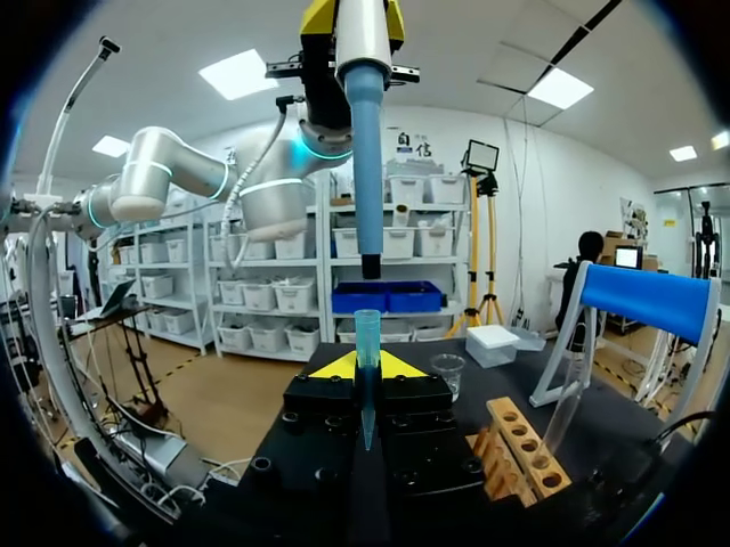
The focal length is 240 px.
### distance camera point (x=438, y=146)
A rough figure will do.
2.3 m

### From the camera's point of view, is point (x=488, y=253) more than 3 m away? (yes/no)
no

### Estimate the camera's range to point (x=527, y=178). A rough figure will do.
2.2 m

